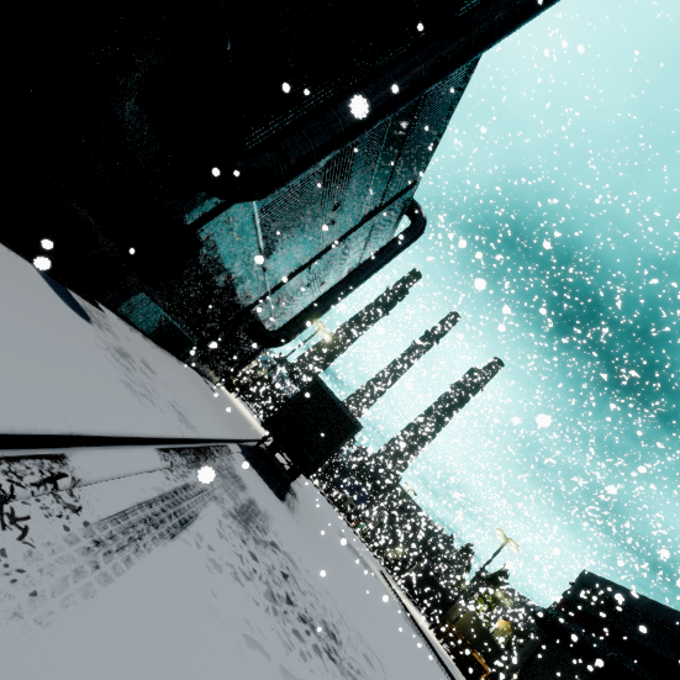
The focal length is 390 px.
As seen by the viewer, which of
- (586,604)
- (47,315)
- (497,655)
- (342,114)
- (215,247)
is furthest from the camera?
(497,655)

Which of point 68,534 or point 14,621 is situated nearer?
point 14,621

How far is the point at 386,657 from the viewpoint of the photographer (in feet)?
32.1

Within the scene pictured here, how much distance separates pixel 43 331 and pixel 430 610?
55.0 m

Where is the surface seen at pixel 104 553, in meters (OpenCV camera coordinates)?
(-1.90, 1.72, 3.12)

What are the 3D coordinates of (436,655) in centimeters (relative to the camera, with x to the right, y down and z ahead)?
(526, 1731, 2086)

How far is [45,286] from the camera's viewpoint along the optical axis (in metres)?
6.58

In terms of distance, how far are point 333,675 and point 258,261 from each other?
6.78 meters

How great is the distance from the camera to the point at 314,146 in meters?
8.40

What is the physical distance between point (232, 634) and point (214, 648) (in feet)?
1.71

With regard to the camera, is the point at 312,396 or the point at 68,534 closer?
the point at 68,534

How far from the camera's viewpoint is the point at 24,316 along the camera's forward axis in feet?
15.3

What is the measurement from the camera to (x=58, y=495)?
3185 mm

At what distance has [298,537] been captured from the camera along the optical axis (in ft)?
37.9

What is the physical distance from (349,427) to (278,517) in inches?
185

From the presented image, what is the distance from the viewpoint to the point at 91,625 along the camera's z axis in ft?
8.10

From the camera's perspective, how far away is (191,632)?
131 inches

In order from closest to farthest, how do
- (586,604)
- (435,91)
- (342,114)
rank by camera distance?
(342,114) < (435,91) < (586,604)

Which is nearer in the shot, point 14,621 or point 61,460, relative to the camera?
point 14,621

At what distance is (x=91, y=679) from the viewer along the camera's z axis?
218cm

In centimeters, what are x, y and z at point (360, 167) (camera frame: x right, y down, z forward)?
(79, -650, 1520)

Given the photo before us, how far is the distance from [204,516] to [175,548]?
1.63 meters

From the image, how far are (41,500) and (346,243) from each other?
19.0 m
